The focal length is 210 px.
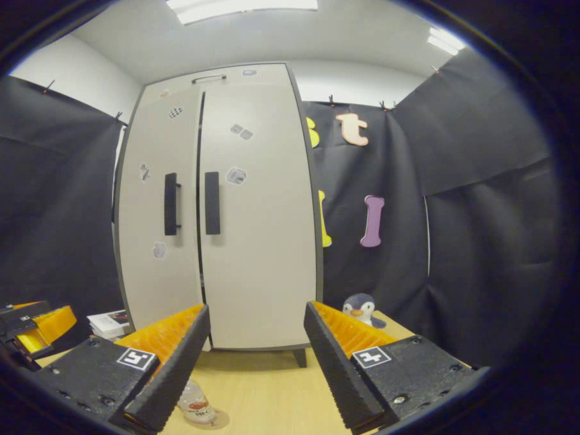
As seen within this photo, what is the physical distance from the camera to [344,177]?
1.003m

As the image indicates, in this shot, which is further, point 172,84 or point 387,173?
point 387,173

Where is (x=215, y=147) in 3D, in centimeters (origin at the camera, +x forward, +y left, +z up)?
(44.2, 17.0, 19.2)

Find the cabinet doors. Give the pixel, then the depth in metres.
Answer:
[251,250], 0.431 metres

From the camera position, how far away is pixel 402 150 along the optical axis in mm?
975

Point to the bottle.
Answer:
[197, 405]

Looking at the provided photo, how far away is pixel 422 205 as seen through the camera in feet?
3.147

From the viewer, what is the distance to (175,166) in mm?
427

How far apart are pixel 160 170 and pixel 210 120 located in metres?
0.195

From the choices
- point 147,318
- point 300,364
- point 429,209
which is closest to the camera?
point 147,318

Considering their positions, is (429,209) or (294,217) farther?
(429,209)

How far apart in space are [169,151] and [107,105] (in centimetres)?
120.0

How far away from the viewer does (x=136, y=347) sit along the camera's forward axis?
0.062 m

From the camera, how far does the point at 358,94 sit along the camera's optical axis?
1073 mm

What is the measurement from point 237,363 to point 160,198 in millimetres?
634

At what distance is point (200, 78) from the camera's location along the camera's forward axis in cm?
45.9

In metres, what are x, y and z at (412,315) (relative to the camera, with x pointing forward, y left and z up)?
(0.955, -0.782, -0.643)

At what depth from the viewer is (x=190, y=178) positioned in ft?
1.401

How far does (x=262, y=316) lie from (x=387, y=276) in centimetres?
86.0
